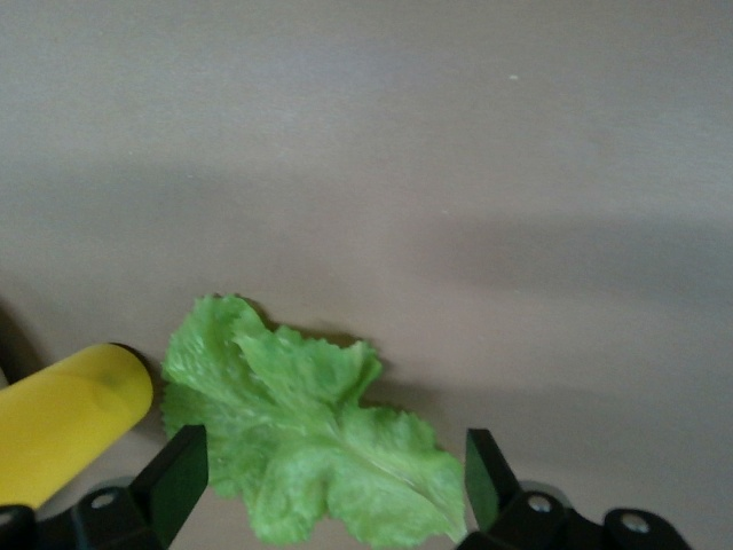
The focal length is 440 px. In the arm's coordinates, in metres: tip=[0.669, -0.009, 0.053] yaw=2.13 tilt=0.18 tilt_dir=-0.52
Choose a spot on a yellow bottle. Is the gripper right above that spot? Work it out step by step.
Yellow bottle: at (64, 413)
Going straight down, the gripper lands at: (358, 389)
Gap right in the image: about -0.116 m
Gap up in the image: about 0.002 m
Image right, in the arm's axes = (cos(yaw), sin(yaw)) = (cos(2.13), sin(2.13)) = (-0.531, 0.848)
Image up, in the arm's axes = (-sin(yaw), cos(yaw)) = (-0.848, -0.531)
Move = gap right * image right + gap up * image up = -0.116 * (-0.531, 0.848) + 0.002 * (-0.848, -0.531) = (0.060, -0.099) m
Target = tip + move = (0.669, -0.009) + (0.060, -0.099) = (0.729, -0.108) m
Distance to move = sqrt(0.060^2 + (-0.099)^2) = 0.116 m
Lined up (within 0.02 m)? 0.116 >= 0.02, so no
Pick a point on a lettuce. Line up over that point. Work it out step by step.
Lettuce: at (296, 447)
Going straight down, the gripper lands at: (358, 389)
Gap right in the image: about -0.030 m
Gap up in the image: about -0.032 m
Image right, in the arm's axes = (cos(yaw), sin(yaw)) = (cos(2.13), sin(2.13)) = (-0.531, 0.848)
Image up, in the arm's axes = (-sin(yaw), cos(yaw)) = (-0.848, -0.531)
Move = gap right * image right + gap up * image up = -0.030 * (-0.531, 0.848) + (-0.032) * (-0.848, -0.531) = (0.043, -0.008) m
Target = tip + move = (0.669, -0.009) + (0.043, -0.008) = (0.712, -0.017) m
Distance to move = sqrt(0.043^2 + (-0.008)^2) = 0.044 m
Lined up before moving (within 0.02 m)? 0.044 >= 0.02, so no
